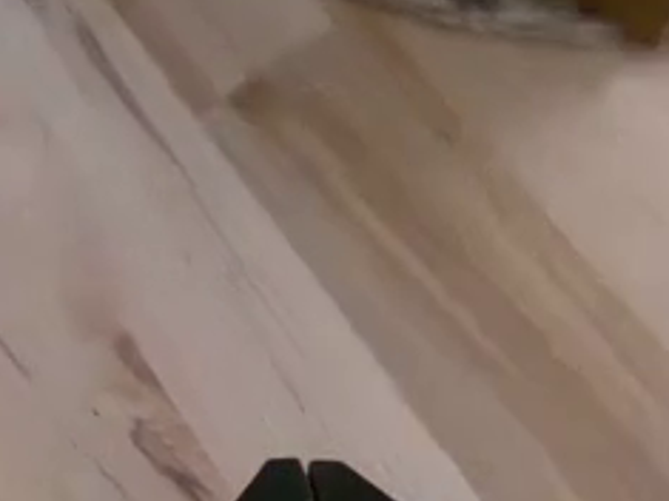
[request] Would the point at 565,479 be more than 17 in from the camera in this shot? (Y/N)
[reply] N
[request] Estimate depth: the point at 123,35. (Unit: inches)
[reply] 9.7
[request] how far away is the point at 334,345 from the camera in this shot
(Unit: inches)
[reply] 8.4
